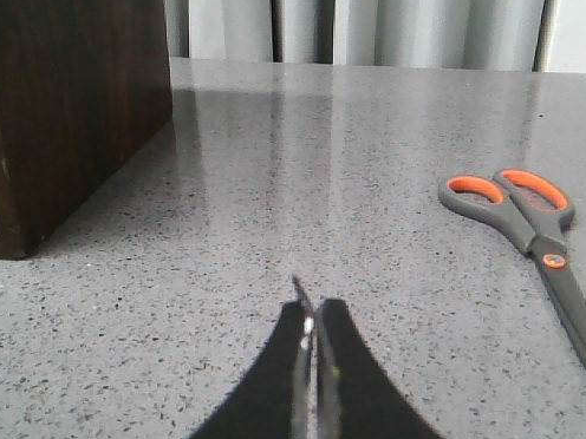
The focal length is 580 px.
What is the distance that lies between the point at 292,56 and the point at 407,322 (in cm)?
54.2

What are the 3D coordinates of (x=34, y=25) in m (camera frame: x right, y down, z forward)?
(-0.130, -0.098, 0.295)

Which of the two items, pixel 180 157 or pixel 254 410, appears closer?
pixel 254 410

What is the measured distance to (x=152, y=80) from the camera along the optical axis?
46.9cm

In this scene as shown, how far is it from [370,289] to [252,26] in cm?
52.6

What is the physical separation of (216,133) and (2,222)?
218mm

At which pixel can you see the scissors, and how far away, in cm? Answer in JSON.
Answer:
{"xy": [535, 235], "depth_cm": 31.7}

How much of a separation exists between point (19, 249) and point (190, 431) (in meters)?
0.153

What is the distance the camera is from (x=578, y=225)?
345 mm

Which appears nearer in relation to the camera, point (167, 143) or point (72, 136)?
point (72, 136)

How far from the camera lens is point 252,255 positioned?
315 mm

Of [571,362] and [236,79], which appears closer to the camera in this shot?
[571,362]

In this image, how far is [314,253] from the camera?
12.52 inches

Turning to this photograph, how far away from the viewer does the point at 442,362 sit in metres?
0.240

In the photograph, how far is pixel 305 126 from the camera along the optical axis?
509 mm

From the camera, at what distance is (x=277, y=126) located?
508 mm

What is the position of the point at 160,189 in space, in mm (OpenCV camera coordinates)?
(-88, -20, 388)

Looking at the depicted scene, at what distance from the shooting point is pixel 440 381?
0.757 feet
